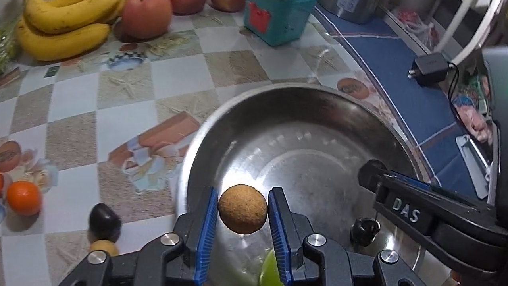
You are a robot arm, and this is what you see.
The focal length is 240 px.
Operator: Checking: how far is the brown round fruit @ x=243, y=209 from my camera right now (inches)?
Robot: It's about 4 inches away.
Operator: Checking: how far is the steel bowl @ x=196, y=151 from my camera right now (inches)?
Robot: It's about 7 inches away.
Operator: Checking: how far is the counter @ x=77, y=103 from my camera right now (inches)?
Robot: It's about 9 inches away.
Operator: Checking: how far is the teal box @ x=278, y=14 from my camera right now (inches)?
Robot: It's about 11 inches away.
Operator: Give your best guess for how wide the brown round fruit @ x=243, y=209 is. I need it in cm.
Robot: About 3 centimetres, judging by the image.
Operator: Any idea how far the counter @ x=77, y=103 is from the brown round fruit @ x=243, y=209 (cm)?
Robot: About 23 centimetres apart.
